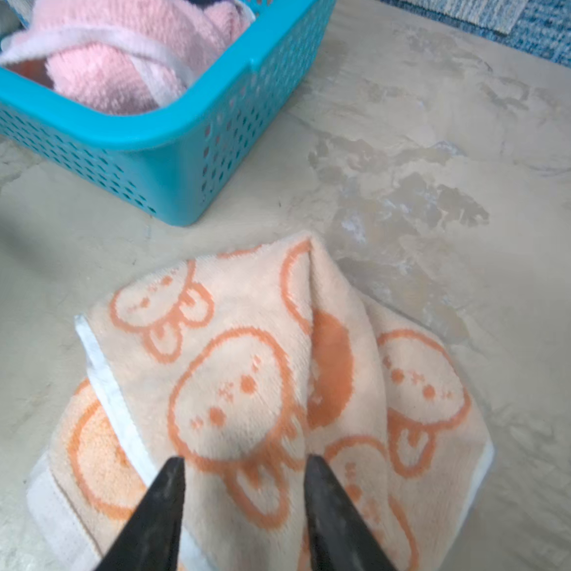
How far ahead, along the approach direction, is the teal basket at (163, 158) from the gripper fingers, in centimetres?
Approximately 9.4 cm
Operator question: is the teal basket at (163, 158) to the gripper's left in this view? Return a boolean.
True
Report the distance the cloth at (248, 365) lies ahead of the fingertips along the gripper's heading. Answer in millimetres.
Approximately 36 mm
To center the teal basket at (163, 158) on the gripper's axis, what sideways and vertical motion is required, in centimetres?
Left: 3.4 cm; up: 7.0 cm
